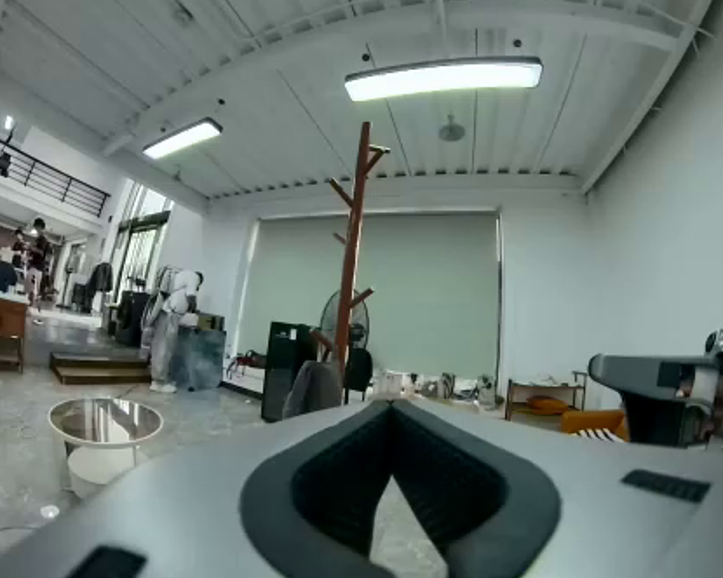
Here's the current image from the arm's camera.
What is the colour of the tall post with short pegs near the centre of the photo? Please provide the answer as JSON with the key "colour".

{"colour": "reddish-brown"}

please estimate depth for the spot at pixel (202, 133)
Round it.

roughly 6 ft

depth from camera for the stand at (351, 242)
Round it.

roughly 2 ft

Please estimate how far the spot at pixel (248, 335) lies from the stand at (351, 242). Round it.

roughly 11 ft

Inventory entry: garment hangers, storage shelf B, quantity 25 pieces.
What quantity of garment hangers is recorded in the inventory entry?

The recorded quantity of garment hangers is 25 pieces.

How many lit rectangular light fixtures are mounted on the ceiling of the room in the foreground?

There are two lit rectangular light fixtures on the ceiling.

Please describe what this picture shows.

The picture shows a wide-angle view of a bright indoor space with a white ceiling, a tall post with pegs, a large pale covering on the far wall, a round glass-topped table, and part of a grey and black device in the foreground.

